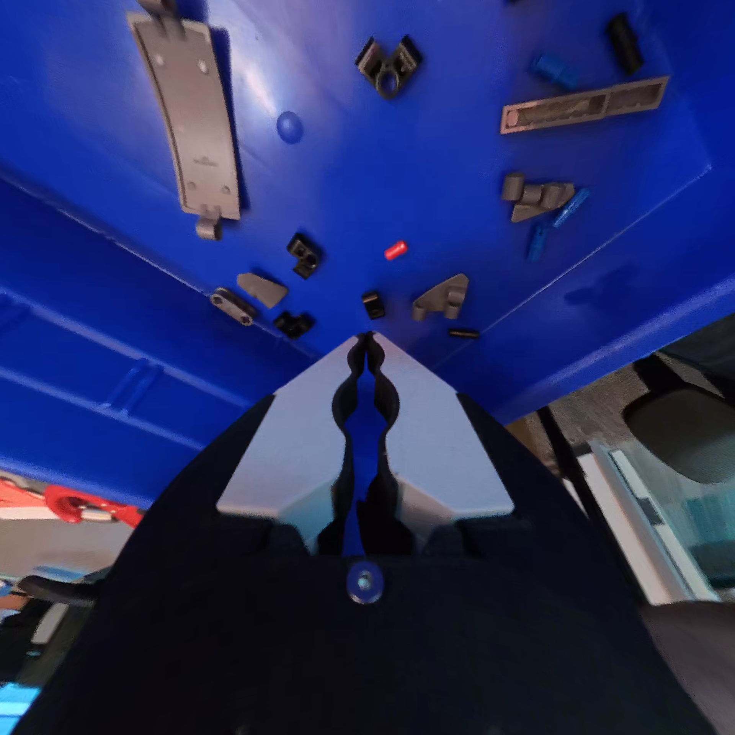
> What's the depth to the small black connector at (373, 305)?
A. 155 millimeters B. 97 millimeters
A
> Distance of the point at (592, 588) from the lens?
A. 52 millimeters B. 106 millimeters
A
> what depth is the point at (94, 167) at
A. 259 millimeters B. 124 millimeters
B
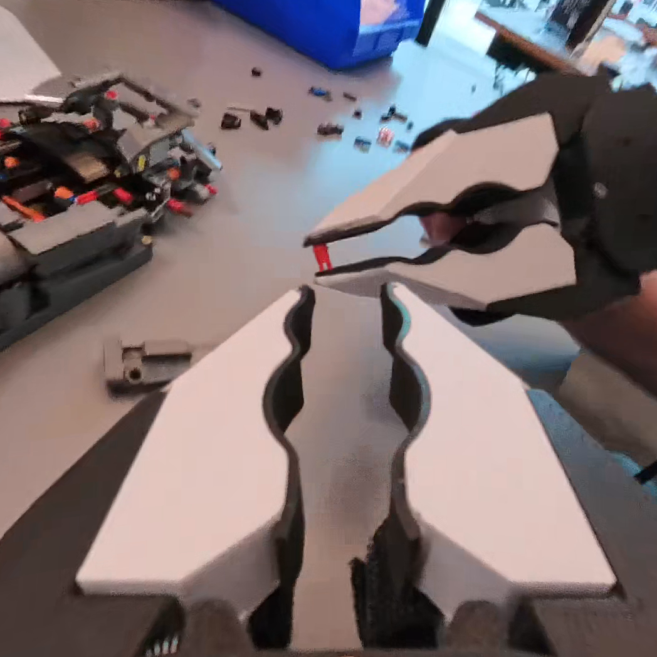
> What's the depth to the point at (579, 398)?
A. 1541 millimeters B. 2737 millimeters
A
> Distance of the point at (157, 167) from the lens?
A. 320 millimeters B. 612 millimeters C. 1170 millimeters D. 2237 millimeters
A
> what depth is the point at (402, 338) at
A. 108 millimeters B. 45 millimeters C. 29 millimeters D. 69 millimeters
A
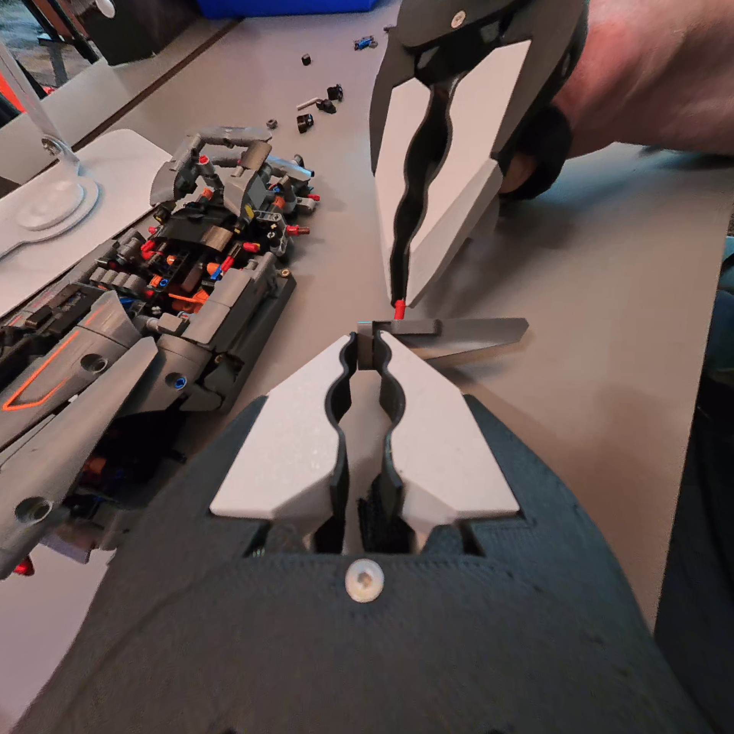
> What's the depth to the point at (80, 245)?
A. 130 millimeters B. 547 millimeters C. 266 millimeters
C
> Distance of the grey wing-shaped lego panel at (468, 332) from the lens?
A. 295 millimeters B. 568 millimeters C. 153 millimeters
C
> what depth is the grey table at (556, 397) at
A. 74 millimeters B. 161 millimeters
B
